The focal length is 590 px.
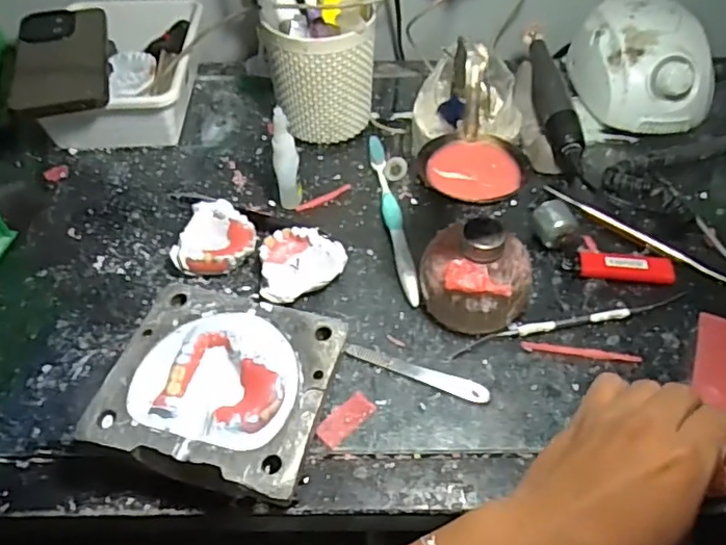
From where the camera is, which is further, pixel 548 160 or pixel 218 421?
pixel 548 160

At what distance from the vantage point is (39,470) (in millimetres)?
354

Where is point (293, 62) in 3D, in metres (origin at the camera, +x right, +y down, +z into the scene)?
(-0.057, -0.172, 0.481)

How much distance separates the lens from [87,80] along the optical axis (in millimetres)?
494

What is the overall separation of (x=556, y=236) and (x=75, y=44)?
1.492 ft

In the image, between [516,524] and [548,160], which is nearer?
[516,524]

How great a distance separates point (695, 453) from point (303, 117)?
391 mm

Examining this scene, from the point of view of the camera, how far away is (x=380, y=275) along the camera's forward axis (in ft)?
1.473

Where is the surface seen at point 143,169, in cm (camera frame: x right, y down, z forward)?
(-19.8, -9.3, 52.7)

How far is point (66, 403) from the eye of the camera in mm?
382

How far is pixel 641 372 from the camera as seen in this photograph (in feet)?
1.282

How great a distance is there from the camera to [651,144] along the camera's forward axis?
54.1 cm

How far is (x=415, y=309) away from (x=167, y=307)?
6.76 inches

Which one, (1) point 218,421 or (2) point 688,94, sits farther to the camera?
(2) point 688,94

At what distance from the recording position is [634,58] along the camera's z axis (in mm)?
522

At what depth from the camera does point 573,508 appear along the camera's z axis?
0.943 feet

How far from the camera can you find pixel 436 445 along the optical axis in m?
0.363

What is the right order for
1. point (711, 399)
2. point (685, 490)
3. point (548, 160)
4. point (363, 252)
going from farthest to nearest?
point (548, 160) > point (363, 252) > point (711, 399) > point (685, 490)

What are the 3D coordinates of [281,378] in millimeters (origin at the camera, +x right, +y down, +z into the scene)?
(-48, 62, 345)

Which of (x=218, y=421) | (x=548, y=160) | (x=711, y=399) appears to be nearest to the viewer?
(x=218, y=421)

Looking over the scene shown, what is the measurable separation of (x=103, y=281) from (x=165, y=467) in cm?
17.7

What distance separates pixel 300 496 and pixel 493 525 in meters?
0.113

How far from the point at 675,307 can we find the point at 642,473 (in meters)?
0.187
